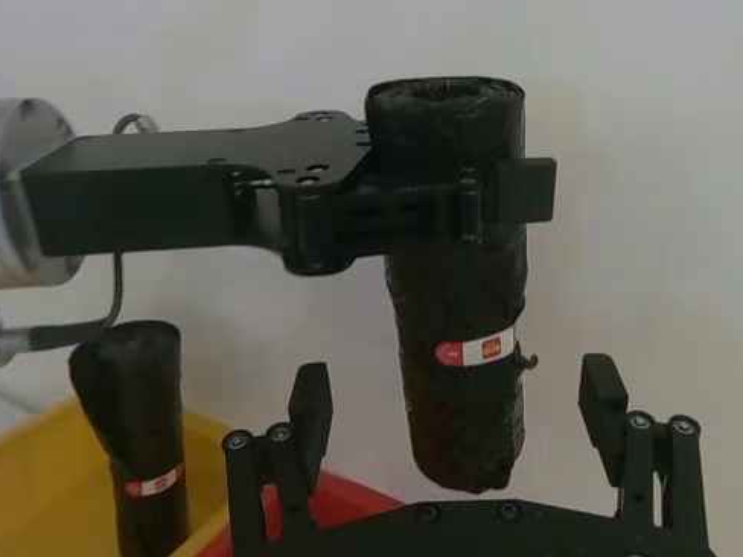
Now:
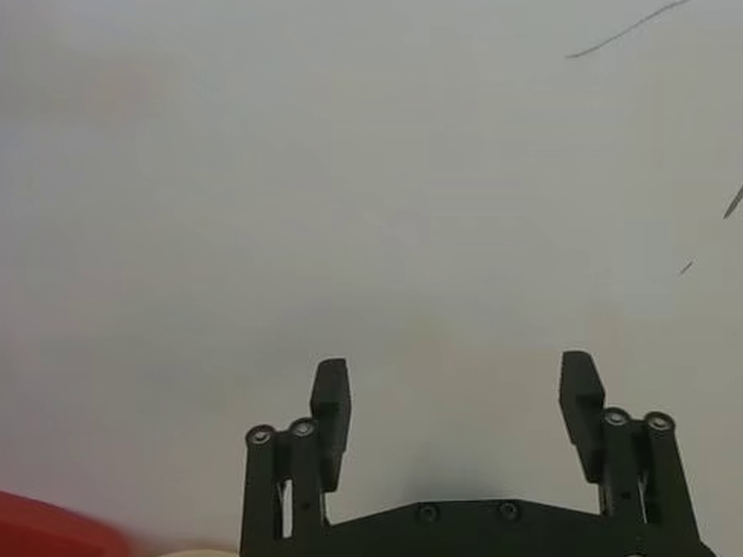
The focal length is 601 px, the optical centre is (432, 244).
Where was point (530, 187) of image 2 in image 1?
out of view
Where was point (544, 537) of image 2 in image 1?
on the gripper
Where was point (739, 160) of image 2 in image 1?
out of view
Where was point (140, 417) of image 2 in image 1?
[554, 472]
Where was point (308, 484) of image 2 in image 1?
on the gripper
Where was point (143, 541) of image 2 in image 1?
out of view
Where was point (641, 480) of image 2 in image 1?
on the gripper
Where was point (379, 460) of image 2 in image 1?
out of view
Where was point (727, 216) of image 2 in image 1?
out of view
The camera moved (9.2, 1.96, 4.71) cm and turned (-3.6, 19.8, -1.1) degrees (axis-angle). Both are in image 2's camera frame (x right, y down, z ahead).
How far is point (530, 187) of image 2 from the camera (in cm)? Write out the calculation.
Match in image 1: out of view, so can't triangulate
Depth by eye ≈ 23.7 cm
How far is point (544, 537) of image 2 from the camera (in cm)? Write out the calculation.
Match in image 1: it moves with the camera, so can't triangulate
Depth by eye ≈ 10.3 cm
